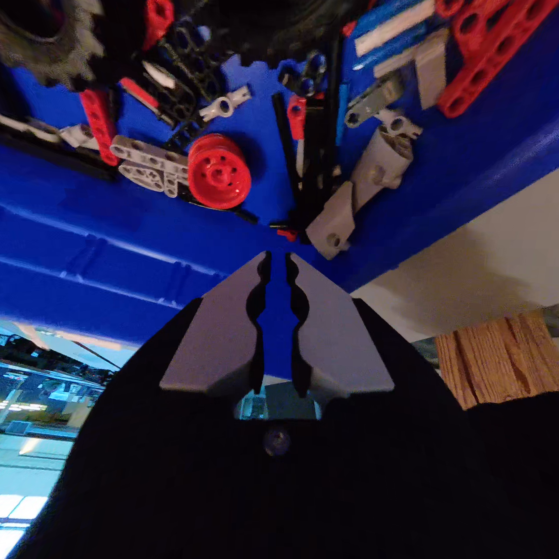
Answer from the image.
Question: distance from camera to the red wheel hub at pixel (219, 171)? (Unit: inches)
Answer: Estimated at 4.9 inches.

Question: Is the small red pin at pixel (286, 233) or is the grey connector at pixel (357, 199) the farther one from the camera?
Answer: The small red pin is farther.

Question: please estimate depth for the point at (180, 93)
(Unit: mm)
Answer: The camera is 101 millimeters from the point at (180, 93).

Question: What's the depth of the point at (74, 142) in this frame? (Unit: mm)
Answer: It's about 129 millimeters away.

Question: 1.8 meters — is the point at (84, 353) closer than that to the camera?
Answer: Yes

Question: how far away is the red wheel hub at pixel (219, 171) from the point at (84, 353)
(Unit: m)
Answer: I get 0.985 meters.

